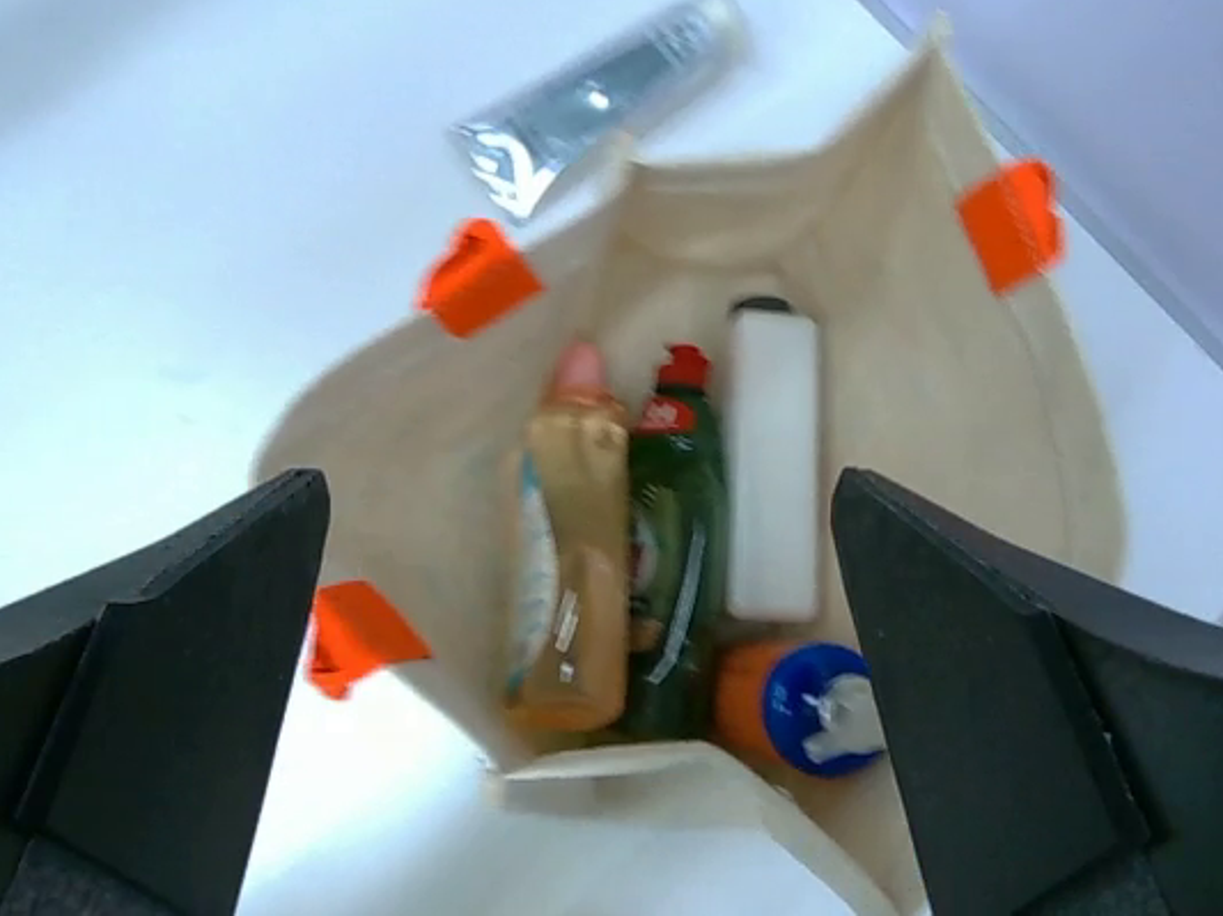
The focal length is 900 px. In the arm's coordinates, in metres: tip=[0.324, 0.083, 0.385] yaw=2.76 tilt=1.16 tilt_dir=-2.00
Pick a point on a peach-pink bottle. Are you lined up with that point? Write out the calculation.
Peach-pink bottle: at (574, 584)
Where the gripper would land, going straight down: (517, 598)
Offset right in the picture ≈ 0.024 m
Offset up in the picture ≈ 0.001 m
Picture right, in the arm's axes = (cos(yaw), sin(yaw)) = (cos(2.76), sin(2.76)) = (-0.928, 0.372)
Picture up, in the arm's axes = (-sin(yaw), cos(yaw)) = (-0.372, -0.928)
Move = offset right × picture right + offset up × picture up = 0.024 × (-0.928, 0.372) + 0.001 × (-0.372, -0.928) = (-0.023, 0.008) m
Target = tip + move = (0.324, 0.083) + (-0.023, 0.008) = (0.301, 0.091) m
Length of the move = √((-0.023)² + 0.008²) = 0.024 m
Lined up (within 0.02 m)? 0.024 ≥ 0.02, so no
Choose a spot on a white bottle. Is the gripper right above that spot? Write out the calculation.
White bottle: at (774, 469)
Where the gripper would land, going straight down: (517, 598)
Offset right in the picture ≈ 0.125 m
Offset up in the picture ≈ 0.058 m
Picture right, in the arm's axes = (cos(yaw), sin(yaw)) = (cos(2.76), sin(2.76)) = (-0.928, 0.372)
Picture up, in the arm's axes = (-sin(yaw), cos(yaw)) = (-0.372, -0.928)
Move = offset right × picture right + offset up × picture up = 0.125 × (-0.928, 0.372) + 0.058 × (-0.372, -0.928) = (-0.138, -0.007) m
Target = tip + move = (0.324, 0.083) + (-0.138, -0.007) = (0.186, 0.076) m
Length of the move = √((-0.138)² + (-0.007)²) = 0.138 m
Lined up (within 0.02 m)? 0.138 ≥ 0.02, so no
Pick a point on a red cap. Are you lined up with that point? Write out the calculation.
Red cap: at (687, 368)
Where the gripper would land, going straight down: (517, 598)
Offset right in the picture ≈ 0.087 m
Offset up in the picture ≈ 0.116 m
Picture right, in the arm's axes = (cos(yaw), sin(yaw)) = (cos(2.76), sin(2.76)) = (-0.928, 0.372)
Picture up, in the arm's axes = (-sin(yaw), cos(yaw)) = (-0.372, -0.928)
Move = offset right × picture right + offset up × picture up = 0.087 × (-0.928, 0.372) + 0.116 × (-0.372, -0.928) = (-0.124, -0.075) m
Target = tip + move = (0.324, 0.083) + (-0.124, -0.075) = (0.200, 0.008) m
Length of the move = √((-0.124)² + (-0.075)²) = 0.145 m
Lined up (within 0.02 m)? 0.145 ≥ 0.02, so no
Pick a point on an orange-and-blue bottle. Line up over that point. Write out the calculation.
Orange-and-blue bottle: at (808, 708)
Where the gripper would land, going straight down: (517, 598)
Offset right in the picture ≈ 0.120 m
Offset up in the picture ≈ -0.052 m
Picture right, in the arm's axes = (cos(yaw), sin(yaw)) = (cos(2.76), sin(2.76)) = (-0.928, 0.372)
Picture up, in the arm's axes = (-sin(yaw), cos(yaw)) = (-0.372, -0.928)
Move = offset right × picture right + offset up × picture up = 0.120 × (-0.928, 0.372) + (-0.052) × (-0.372, -0.928) = (-0.092, 0.093) m
Target = tip + move = (0.324, 0.083) + (-0.092, 0.093) = (0.232, 0.176) m
Length of the move = √((-0.092)² + 0.093²) = 0.131 m
Lined up before moving (within 0.02 m)? 0.131 ≥ 0.02, so no
